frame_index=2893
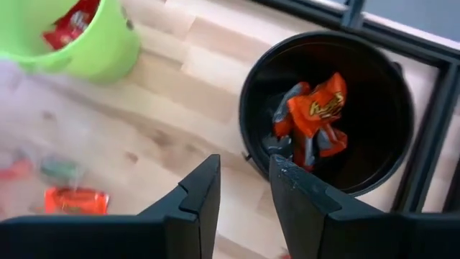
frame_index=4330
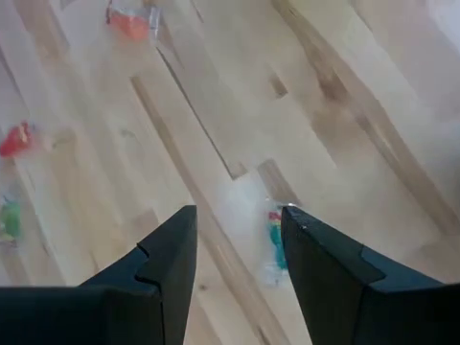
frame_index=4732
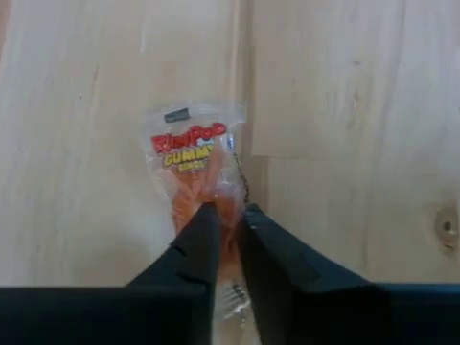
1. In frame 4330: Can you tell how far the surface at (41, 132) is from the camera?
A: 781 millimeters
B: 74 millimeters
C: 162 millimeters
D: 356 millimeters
D
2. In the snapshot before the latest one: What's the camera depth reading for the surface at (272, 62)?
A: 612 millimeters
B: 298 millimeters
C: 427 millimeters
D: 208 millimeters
B
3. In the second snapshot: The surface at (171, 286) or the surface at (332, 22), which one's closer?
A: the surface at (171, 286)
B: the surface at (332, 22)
A
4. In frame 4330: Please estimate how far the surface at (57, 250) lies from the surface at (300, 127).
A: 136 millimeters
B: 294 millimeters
B
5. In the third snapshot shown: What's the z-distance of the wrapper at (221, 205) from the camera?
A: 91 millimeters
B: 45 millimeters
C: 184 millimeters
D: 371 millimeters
A
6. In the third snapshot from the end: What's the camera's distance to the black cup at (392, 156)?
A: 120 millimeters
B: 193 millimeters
B
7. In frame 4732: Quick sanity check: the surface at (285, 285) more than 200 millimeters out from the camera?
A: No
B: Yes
A
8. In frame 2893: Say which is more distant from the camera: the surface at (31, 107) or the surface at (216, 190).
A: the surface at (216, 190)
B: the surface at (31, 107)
B
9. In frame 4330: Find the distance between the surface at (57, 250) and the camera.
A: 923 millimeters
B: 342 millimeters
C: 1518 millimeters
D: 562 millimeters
B
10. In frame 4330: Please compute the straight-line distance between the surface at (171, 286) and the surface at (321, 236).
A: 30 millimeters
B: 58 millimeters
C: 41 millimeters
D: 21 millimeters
C
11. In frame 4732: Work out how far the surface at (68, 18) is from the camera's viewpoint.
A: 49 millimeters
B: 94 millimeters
B
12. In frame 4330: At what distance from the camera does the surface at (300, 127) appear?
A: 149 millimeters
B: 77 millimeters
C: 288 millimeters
C
